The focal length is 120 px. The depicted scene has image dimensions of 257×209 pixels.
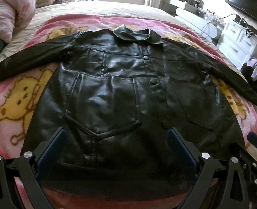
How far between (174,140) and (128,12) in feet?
3.461

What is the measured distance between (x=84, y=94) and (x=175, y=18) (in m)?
1.363

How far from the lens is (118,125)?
0.189 metres

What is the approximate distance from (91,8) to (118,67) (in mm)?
1001

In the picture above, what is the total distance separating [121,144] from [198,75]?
324 millimetres

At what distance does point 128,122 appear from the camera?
7.69 inches

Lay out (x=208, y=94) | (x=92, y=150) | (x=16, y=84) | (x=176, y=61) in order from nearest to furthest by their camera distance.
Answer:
(x=92, y=150), (x=16, y=84), (x=208, y=94), (x=176, y=61)

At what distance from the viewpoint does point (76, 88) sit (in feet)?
0.728

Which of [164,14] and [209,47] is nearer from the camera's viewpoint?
[209,47]

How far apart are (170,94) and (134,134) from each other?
0.133 meters

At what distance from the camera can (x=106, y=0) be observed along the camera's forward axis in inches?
76.13

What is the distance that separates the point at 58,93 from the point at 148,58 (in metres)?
0.267

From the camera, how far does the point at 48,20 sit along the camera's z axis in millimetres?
482

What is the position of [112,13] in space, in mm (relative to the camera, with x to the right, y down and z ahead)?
(-102, -682, 735)

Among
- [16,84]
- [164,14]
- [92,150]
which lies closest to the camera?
[92,150]

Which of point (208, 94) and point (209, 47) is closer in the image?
point (208, 94)

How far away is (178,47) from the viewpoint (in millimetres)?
419

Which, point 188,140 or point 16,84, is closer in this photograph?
point 188,140

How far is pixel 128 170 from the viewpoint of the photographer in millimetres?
147

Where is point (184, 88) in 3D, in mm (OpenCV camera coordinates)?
(143, -38, 285)

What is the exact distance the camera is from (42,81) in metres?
0.235

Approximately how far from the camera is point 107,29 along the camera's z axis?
406 mm

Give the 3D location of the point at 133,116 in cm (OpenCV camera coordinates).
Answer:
(0.9, 2.0, 20.5)
